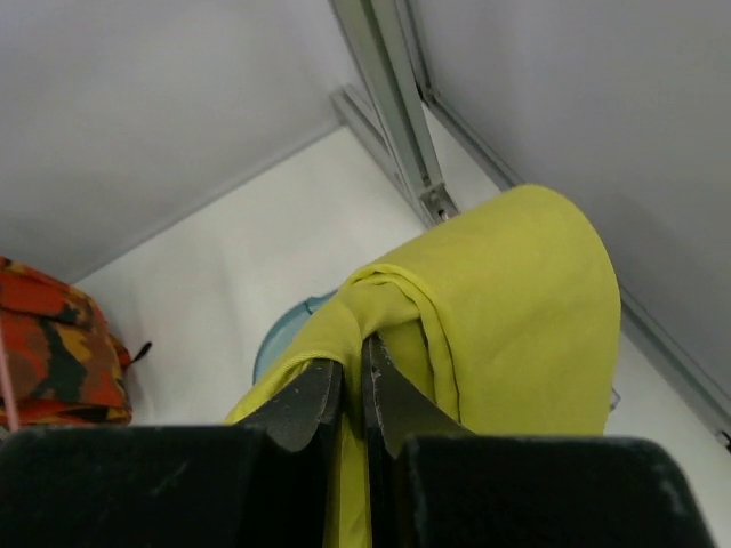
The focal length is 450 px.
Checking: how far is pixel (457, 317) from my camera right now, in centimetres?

13.7 cm, roughly.

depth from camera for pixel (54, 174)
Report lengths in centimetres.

65.4 cm from the camera.

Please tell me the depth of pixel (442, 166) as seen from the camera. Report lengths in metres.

0.625 m from the camera.

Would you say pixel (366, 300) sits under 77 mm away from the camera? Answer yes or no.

no

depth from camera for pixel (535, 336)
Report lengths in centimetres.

That's 15.7 cm.

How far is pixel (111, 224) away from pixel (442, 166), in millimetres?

About 556 mm, straight-line.

